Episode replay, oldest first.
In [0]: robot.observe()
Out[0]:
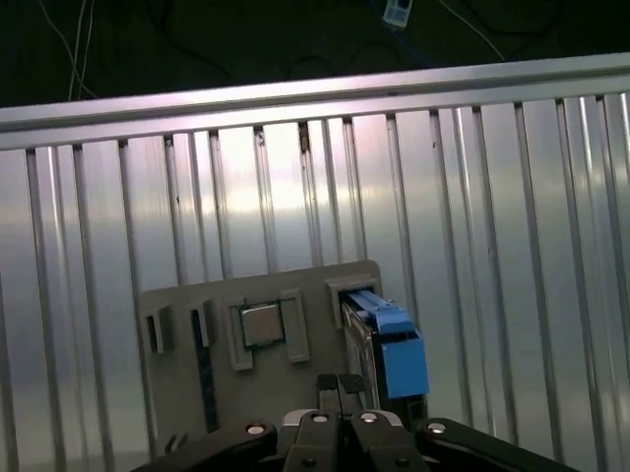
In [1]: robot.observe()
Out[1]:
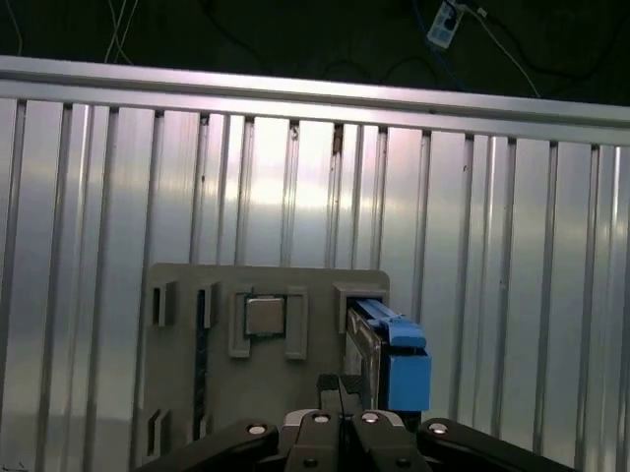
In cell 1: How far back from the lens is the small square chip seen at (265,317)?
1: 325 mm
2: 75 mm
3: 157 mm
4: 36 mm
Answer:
1
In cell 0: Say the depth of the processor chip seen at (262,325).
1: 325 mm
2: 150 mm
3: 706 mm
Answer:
1
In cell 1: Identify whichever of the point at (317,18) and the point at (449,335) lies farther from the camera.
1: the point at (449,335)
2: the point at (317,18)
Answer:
2
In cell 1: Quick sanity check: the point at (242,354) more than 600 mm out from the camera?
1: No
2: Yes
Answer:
1
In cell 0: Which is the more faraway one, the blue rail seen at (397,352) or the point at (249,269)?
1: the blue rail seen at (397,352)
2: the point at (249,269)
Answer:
2
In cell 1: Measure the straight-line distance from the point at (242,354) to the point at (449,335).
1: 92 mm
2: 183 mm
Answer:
2
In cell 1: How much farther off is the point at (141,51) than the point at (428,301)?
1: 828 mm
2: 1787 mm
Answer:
1
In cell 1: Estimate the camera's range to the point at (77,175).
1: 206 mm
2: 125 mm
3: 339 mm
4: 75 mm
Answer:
3
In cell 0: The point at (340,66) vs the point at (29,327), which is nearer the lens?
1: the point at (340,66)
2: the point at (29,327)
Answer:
2
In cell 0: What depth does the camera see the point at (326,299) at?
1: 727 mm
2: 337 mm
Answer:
2
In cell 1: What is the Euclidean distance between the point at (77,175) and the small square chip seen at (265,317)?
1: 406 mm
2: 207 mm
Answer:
2
